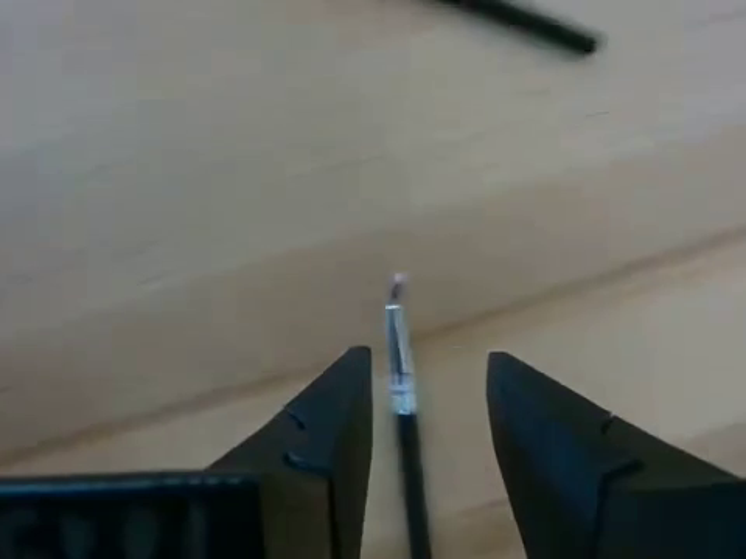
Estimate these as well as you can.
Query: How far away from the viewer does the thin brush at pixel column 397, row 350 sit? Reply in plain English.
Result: About 13.2 cm.
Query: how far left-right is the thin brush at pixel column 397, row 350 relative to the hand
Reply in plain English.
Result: 0.8 cm to the left.
